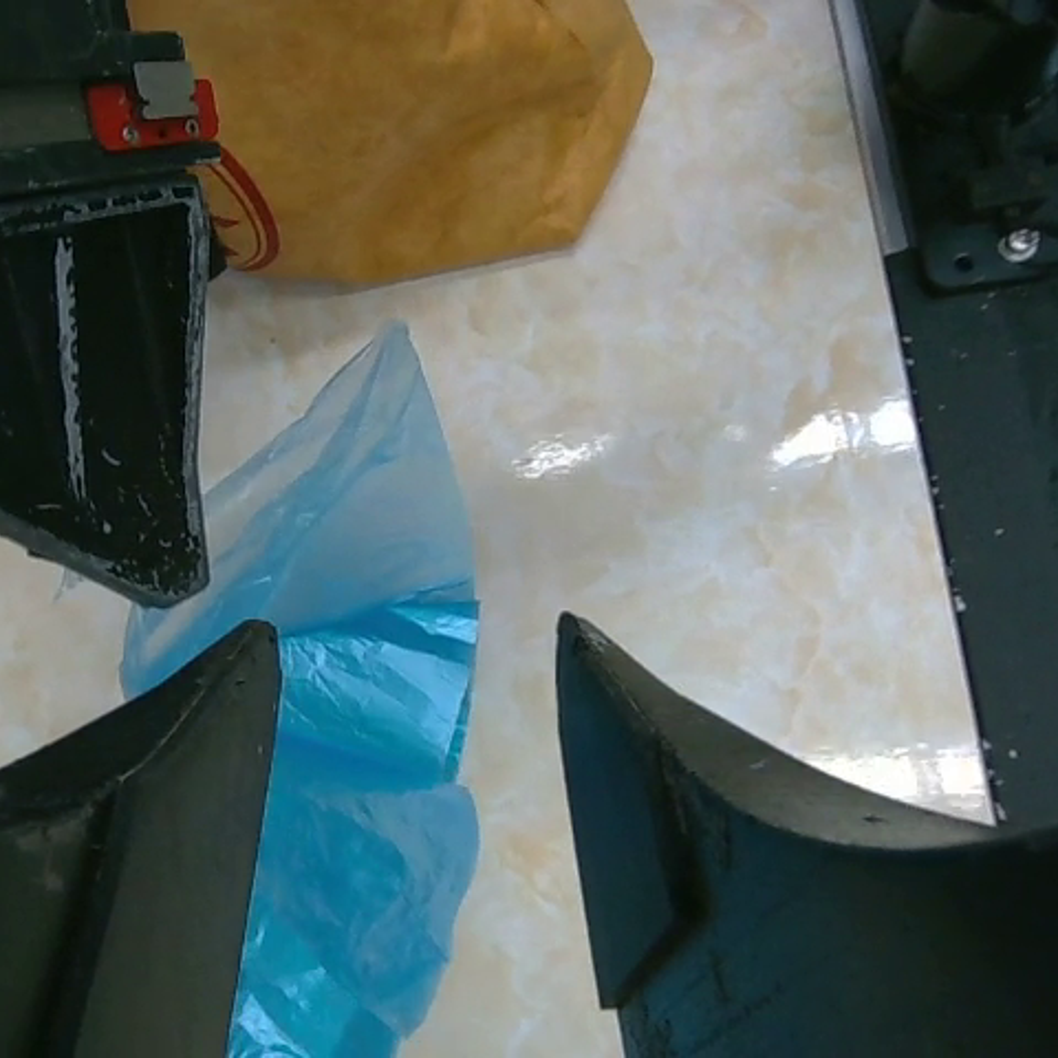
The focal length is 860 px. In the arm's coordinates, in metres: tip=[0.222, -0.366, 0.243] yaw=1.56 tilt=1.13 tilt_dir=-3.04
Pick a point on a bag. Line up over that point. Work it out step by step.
Bag: pixel (408, 137)
Going straight down, the gripper lands at: (539, 703)
Offset right in the image: about -0.032 m
Offset up in the image: about 0.207 m
Image right, in the arm's axes = (cos(yaw), sin(yaw)) = (cos(1.56), sin(1.56)) = (0.011, 1.000)
Image up, in the arm's axes = (-sin(yaw), cos(yaw)) = (-1.000, 0.011)
Move = offset right * image right + offset up * image up = -0.032 * (0.011, 1.000) + 0.207 * (-1.000, 0.011) = (-0.207, -0.030) m
New position = tip + move = (0.222, -0.366) + (-0.207, -0.030) = (0.015, -0.396) m
Distance to move = sqrt((-0.207)^2 + (-0.030)^2) = 0.209 m
Lined up to begin with (within 0.02 m)? 0.209 >= 0.02, so no
